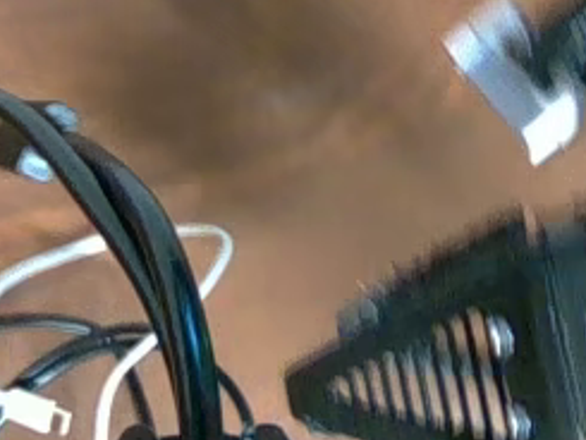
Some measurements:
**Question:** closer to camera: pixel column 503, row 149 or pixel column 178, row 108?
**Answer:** Pixel column 178, row 108 is in front.

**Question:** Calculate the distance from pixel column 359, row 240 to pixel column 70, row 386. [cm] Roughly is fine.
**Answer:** Roughly 20 cm in a straight line.

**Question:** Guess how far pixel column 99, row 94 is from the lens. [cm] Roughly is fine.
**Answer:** Roughly 37 cm.

